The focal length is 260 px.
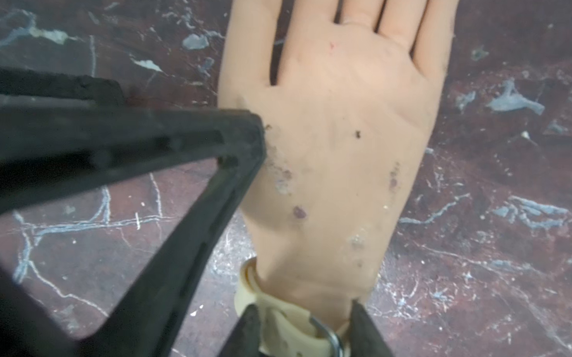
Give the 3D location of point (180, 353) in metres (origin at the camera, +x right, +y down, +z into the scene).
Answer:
(-0.063, 0.099, 0.167)

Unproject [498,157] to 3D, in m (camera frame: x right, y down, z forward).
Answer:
(0.106, -0.010, 0.123)

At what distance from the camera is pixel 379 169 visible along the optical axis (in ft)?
0.32

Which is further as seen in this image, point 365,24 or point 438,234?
point 438,234

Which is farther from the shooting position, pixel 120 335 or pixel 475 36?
pixel 475 36

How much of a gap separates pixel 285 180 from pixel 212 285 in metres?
0.10

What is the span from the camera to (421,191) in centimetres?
13.1

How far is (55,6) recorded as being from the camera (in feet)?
0.45

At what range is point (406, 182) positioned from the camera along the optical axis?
0.10 metres

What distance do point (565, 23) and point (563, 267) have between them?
112 millimetres

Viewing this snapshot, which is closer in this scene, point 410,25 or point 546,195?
point 410,25

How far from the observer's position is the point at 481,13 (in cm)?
11.3

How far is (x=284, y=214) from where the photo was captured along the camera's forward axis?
9.4 cm

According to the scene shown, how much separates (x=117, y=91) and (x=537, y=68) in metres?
0.20

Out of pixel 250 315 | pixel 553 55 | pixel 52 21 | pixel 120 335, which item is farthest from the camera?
pixel 52 21

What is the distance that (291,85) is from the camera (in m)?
0.10

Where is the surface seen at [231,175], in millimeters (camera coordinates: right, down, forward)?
(-15, -1, 76)

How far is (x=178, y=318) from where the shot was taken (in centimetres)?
6.2

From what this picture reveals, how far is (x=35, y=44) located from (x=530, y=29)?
0.25 metres

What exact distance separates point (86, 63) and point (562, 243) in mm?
262

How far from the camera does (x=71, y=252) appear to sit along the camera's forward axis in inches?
6.43

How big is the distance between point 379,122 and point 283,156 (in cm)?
3.8

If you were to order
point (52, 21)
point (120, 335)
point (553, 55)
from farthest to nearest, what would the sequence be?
point (52, 21), point (553, 55), point (120, 335)
